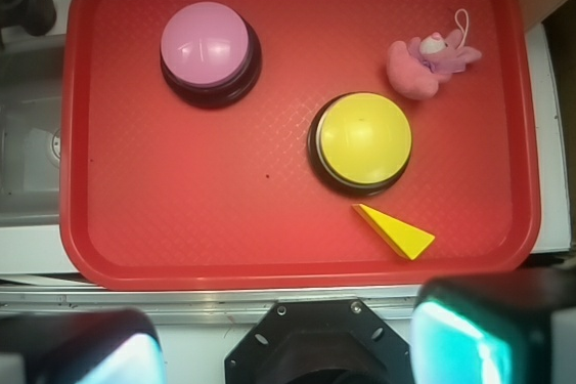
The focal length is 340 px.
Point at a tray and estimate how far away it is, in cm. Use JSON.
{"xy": [286, 247], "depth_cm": 28.6}
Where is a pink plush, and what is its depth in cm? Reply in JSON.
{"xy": [417, 68], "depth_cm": 27.0}
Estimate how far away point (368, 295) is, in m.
0.279
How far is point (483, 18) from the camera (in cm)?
30.5
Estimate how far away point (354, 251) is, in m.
0.288
